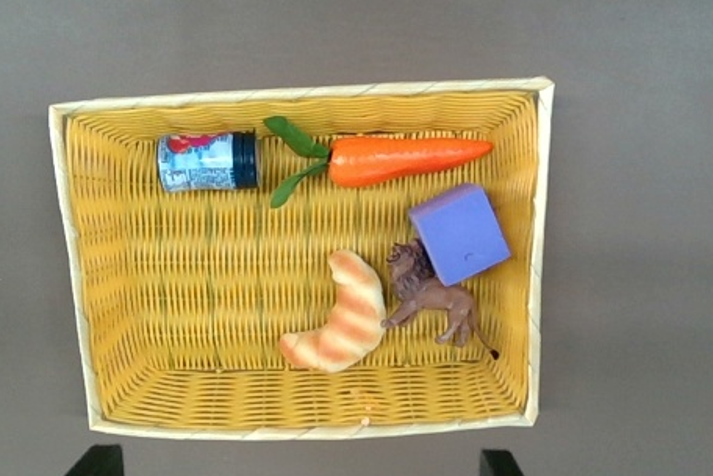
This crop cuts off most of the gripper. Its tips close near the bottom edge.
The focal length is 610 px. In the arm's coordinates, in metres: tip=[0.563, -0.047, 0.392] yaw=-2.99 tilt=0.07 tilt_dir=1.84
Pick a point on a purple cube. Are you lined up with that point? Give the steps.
Purple cube: at (457, 224)
Going straight down, the gripper lands at: (327, 229)
Offset right in the picture ~ 0.104 m
Offset up in the picture ~ 0.012 m
Picture right, in the arm's axes = (cos(yaw), sin(yaw)) = (cos(-2.99), sin(-2.99)) = (-0.989, -0.151)
Picture up, in the arm's axes = (-sin(yaw), cos(yaw)) = (0.151, -0.989)
Move = offset right * picture right + offset up * picture up = 0.104 * (-0.989, -0.151) + 0.012 * (0.151, -0.989) = (-0.101, -0.028) m
Target = tip + move = (0.563, -0.047) + (-0.101, -0.028) = (0.462, -0.075) m
Distance to move = sqrt((-0.101)**2 + (-0.028)**2) = 0.105 m
Lined up (within 0.02 m)? 0.105 >= 0.02, so no
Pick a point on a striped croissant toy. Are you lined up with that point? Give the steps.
Striped croissant toy: at (352, 332)
Going straight down, the gripper lands at: (327, 229)
Offset right in the picture ~ 0.020 m
Offset up in the picture ~ -0.086 m
Picture right, in the arm's axes = (cos(yaw), sin(yaw)) = (cos(-2.99), sin(-2.99)) = (-0.989, -0.151)
Picture up, in the arm's axes = (-sin(yaw), cos(yaw)) = (0.151, -0.989)
Move = offset right * picture right + offset up * picture up = 0.020 * (-0.989, -0.151) + (-0.086) * (0.151, -0.989) = (-0.033, 0.082) m
Target = tip + move = (0.563, -0.047) + (-0.033, 0.082) = (0.530, 0.035) m
Distance to move = sqrt((-0.033)**2 + 0.082**2) = 0.088 m
Lined up (within 0.02 m)? 0.088 >= 0.02, so no
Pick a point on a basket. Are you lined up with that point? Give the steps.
Basket: at (193, 282)
Going straight down, the gripper lands at: (327, 229)
Offset right in the picture ~ -0.125 m
Offset up in the picture ~ -0.049 m
Picture right, in the arm's axes = (cos(yaw), sin(yaw)) = (cos(-2.99), sin(-2.99)) = (-0.989, -0.151)
Picture up, in the arm's axes = (-sin(yaw), cos(yaw)) = (0.151, -0.989)
Move = offset right * picture right + offset up * picture up = -0.125 * (-0.989, -0.151) + (-0.049) * (0.151, -0.989) = (0.116, 0.067) m
Target = tip + move = (0.563, -0.047) + (0.116, 0.067) = (0.679, 0.020) m
Distance to move = sqrt(0.116**2 + 0.067**2) = 0.134 m
Lined up (within 0.02 m)? 0.134 >= 0.02, so no
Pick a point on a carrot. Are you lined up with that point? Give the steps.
Carrot: at (360, 162)
Going straight down, the gripper lands at: (327, 229)
Offset right in the picture ~ 0.028 m
Offset up in the picture ~ 0.062 m
Picture right, in the arm's axes = (cos(yaw), sin(yaw)) = (cos(-2.99), sin(-2.99)) = (-0.989, -0.151)
Picture up, in the arm's axes = (-sin(yaw), cos(yaw)) = (0.151, -0.989)
Move = offset right * picture right + offset up * picture up = 0.028 * (-0.989, -0.151) + 0.062 * (0.151, -0.989) = (-0.018, -0.066) m
Target = tip + move = (0.563, -0.047) + (-0.018, -0.066) = (0.545, -0.113) m
Distance to move = sqrt((-0.018)**2 + (-0.066)**2) = 0.068 m
Lined up (within 0.02 m)? 0.068 >= 0.02, so no
